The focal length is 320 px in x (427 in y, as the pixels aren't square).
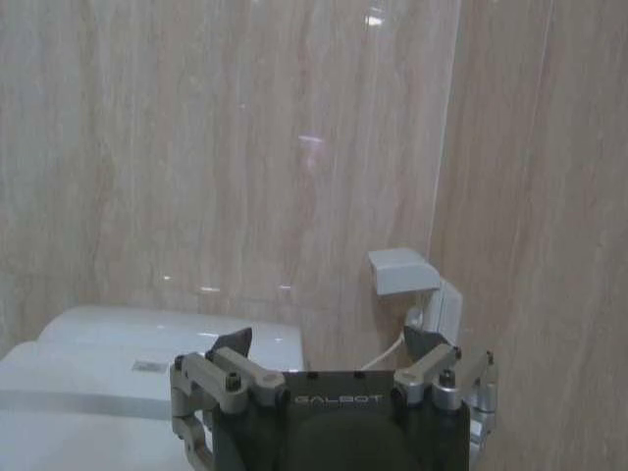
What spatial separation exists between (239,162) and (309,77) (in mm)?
190

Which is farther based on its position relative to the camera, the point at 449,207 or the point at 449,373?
the point at 449,207

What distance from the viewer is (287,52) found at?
630mm

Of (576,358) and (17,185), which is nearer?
(576,358)

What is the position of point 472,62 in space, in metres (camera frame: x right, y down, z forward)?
(0.292, -0.248, 0.592)

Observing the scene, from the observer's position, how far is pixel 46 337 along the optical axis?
0.484 metres

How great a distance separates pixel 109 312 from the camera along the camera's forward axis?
575 mm

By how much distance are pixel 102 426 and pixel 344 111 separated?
0.550m

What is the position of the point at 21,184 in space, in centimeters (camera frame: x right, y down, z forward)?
(-58.2, -8.0, 62.6)

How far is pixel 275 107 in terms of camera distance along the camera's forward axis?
640 mm

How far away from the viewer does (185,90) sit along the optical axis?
0.625 meters

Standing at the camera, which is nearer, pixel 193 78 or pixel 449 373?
pixel 449 373

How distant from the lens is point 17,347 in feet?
1.426

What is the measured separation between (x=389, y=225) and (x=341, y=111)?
0.205 meters

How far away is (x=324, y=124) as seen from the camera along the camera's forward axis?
651 millimetres

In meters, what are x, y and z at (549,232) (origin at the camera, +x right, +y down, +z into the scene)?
(0.290, -0.007, 0.391)

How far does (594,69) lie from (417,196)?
35.1cm

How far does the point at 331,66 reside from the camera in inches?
25.18

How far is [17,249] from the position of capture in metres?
0.638

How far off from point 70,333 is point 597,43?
75.2cm

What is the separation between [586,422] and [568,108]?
267 mm

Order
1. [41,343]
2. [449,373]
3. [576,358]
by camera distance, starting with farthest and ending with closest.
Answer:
[41,343] → [576,358] → [449,373]

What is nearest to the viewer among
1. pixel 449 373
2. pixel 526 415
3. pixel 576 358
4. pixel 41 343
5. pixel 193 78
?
pixel 449 373
